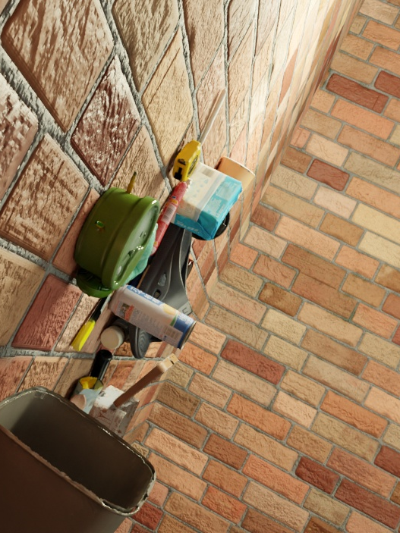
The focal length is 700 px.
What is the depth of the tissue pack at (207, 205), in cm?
121.7
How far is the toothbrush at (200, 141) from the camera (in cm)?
114.3
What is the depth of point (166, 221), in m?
1.113
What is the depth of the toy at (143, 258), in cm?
106.2
